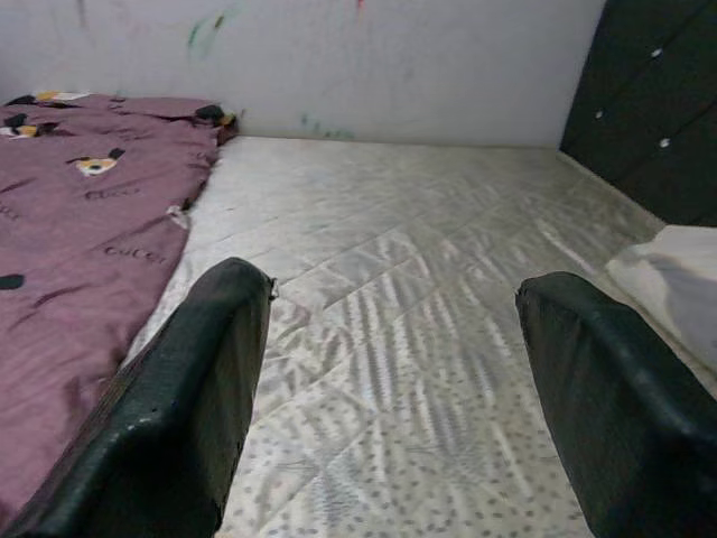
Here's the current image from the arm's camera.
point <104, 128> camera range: 115.5 centimeters
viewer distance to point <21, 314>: 60.9 centimeters
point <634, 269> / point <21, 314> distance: 96.7 centimeters
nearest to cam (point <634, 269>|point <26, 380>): Point <26, 380>
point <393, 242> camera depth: 89.9 centimeters
